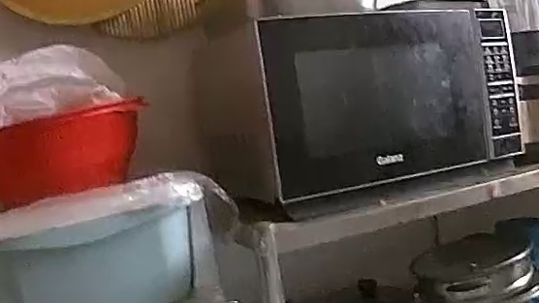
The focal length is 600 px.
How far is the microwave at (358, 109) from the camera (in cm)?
86.4
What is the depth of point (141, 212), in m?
0.742
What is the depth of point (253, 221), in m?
0.836
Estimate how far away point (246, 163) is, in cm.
88.3
